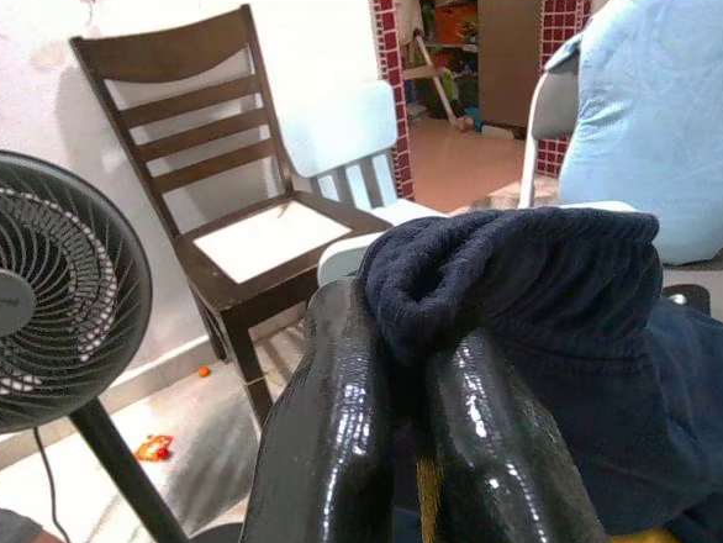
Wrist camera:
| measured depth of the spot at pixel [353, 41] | 1.3 meters |
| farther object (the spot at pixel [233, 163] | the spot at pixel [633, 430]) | The spot at pixel [233, 163] |
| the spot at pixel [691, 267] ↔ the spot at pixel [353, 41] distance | 1.0 meters |
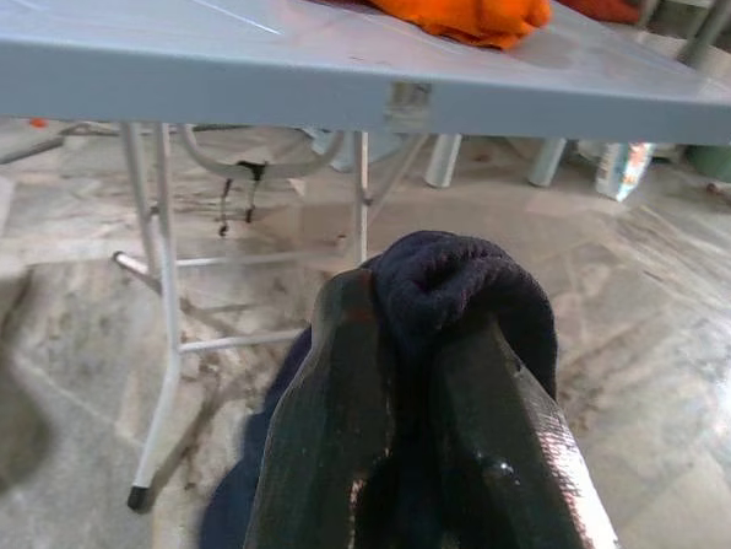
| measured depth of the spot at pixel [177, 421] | 0.9 meters |
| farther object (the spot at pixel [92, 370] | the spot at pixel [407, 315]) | The spot at pixel [92, 370] |
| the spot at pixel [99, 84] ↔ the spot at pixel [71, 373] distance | 0.8 meters |
